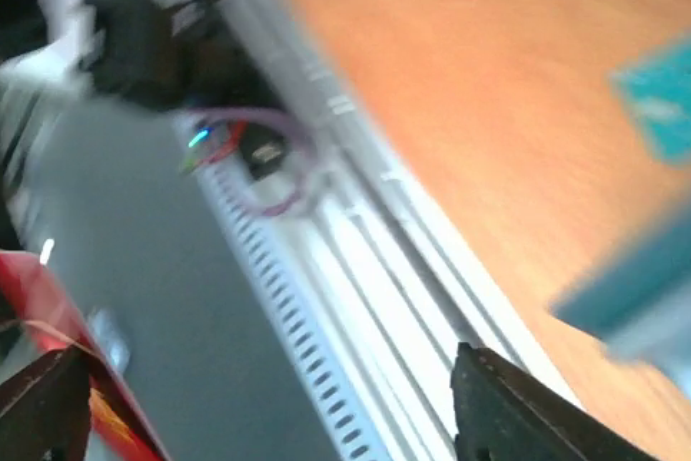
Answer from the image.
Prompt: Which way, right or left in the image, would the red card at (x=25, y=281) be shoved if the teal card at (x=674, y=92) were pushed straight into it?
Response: left

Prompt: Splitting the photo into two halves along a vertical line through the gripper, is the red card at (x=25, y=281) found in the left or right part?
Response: left

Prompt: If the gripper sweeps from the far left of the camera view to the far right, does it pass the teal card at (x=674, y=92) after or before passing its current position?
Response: after

